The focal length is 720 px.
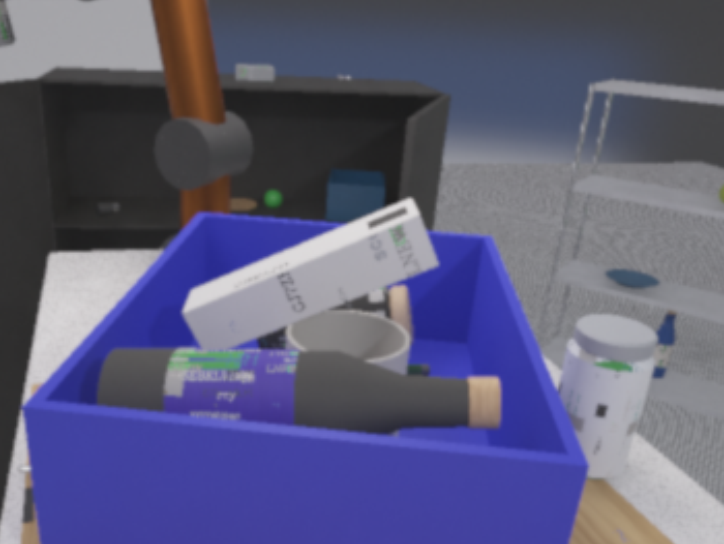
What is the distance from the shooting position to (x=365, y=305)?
2.161ft

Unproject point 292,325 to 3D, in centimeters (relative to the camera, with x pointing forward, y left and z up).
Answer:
(52.3, 5.1, -4.0)

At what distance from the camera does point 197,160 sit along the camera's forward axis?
0.84m

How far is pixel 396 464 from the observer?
376 mm

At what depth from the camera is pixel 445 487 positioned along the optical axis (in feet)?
1.24

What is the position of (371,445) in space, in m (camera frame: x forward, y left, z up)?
(0.372, -0.005, -0.091)

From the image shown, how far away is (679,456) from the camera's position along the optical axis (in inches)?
77.47

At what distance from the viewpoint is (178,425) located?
37.3cm

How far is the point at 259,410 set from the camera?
40.1 cm

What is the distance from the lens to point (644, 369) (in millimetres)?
534

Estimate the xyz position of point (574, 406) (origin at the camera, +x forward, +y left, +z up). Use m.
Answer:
(0.552, -0.158, -0.103)

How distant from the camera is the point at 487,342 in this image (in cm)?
65.7
